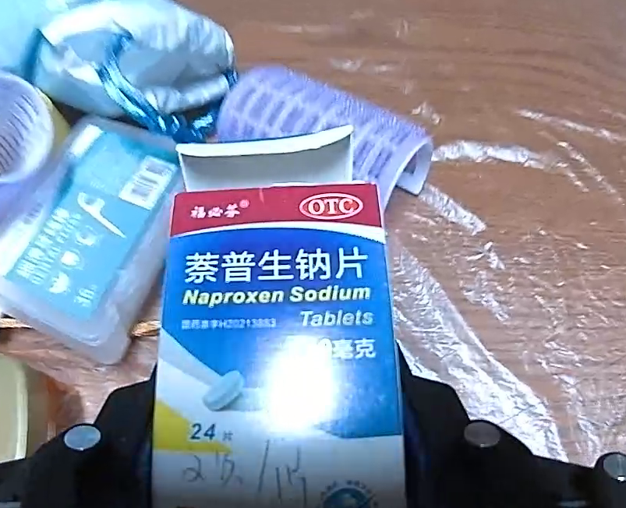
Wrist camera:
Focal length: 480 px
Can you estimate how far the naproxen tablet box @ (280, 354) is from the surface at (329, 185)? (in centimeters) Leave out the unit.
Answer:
4
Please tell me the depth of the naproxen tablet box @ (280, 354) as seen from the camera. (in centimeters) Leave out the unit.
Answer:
9
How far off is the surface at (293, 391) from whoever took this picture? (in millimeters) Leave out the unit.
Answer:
86
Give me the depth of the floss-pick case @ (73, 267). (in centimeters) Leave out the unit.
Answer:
14
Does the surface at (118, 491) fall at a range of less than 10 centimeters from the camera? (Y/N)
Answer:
Y
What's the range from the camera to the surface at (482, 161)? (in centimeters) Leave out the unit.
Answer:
18
